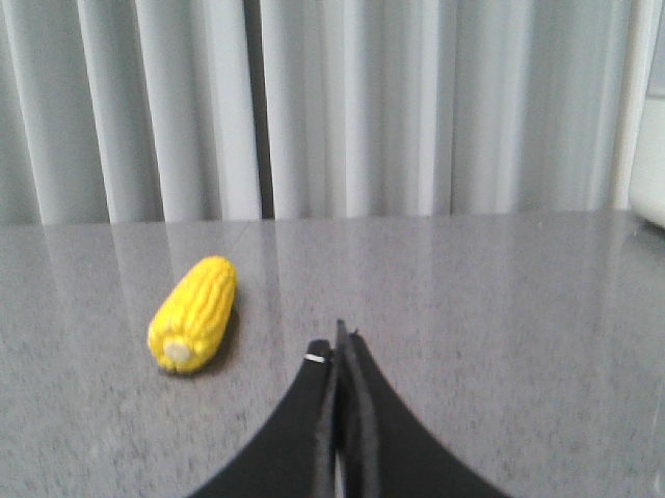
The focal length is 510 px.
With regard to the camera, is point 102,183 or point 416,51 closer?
point 416,51

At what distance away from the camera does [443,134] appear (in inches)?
29.11

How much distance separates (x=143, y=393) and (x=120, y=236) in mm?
438

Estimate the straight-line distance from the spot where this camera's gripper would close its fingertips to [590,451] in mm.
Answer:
234

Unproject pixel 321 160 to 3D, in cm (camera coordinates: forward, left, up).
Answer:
(77.4, 1.2, 11.6)

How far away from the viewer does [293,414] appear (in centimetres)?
8.1

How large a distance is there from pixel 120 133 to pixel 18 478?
0.582 metres

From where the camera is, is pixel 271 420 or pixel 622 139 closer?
pixel 271 420

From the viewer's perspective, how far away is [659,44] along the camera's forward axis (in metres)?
0.643

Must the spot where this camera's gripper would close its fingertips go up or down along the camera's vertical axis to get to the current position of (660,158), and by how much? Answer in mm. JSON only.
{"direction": "up", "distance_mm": 126}

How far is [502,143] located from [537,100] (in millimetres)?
77

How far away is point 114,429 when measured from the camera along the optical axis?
1.037 ft

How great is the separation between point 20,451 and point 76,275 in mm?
311

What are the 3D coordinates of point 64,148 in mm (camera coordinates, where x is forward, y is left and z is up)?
(773, 396, 132)

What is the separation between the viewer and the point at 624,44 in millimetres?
705

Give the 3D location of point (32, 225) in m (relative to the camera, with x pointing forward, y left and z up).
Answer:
(0.810, 0.465, 0.018)

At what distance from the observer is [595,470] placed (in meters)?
0.269

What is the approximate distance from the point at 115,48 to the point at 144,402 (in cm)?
57.7

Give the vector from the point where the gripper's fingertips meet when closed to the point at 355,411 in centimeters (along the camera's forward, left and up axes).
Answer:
(-3.4, -0.1, 0.4)

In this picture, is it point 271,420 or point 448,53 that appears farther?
point 448,53

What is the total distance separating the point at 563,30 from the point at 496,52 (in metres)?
0.098

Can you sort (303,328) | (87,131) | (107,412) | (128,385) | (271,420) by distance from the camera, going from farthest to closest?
(87,131) > (303,328) > (128,385) > (107,412) > (271,420)

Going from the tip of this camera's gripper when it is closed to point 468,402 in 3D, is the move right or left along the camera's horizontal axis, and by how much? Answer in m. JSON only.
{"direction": "right", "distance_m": 0.086}

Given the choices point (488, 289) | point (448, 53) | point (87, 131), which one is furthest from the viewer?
point (87, 131)

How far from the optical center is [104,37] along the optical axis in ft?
2.379

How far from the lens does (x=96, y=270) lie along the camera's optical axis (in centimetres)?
59.8

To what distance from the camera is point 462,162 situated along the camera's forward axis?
77.1 cm
